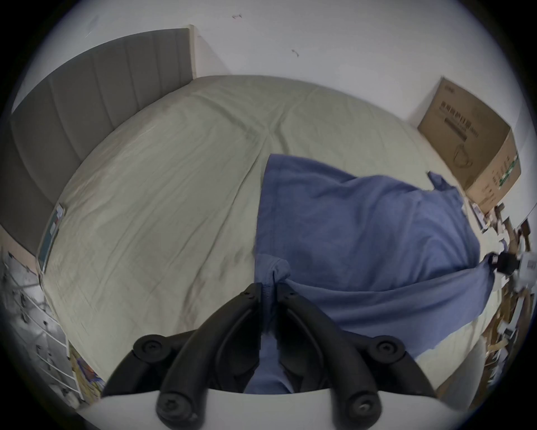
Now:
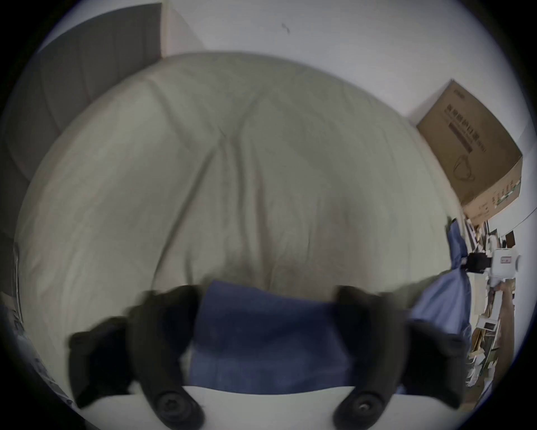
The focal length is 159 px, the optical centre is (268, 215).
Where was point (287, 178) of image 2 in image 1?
[308, 148]
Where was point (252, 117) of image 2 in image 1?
[284, 122]
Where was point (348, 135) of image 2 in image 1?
[346, 131]
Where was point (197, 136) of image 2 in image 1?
[254, 129]
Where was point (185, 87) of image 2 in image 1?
[233, 103]
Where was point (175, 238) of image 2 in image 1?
[251, 167]
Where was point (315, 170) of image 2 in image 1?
[324, 147]
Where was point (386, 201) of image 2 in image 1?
[373, 165]
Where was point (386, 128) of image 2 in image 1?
[381, 128]
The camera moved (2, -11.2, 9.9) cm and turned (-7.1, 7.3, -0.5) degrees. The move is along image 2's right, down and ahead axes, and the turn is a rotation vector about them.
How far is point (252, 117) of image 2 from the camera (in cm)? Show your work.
Same point in image 1: (284, 122)
Lens distortion: too large to triangulate
Depth by eye: about 18.7 cm
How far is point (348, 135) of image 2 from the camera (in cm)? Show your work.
Same point in image 1: (346, 131)
Lens distortion: too large to triangulate
Depth by eye: about 22.3 cm
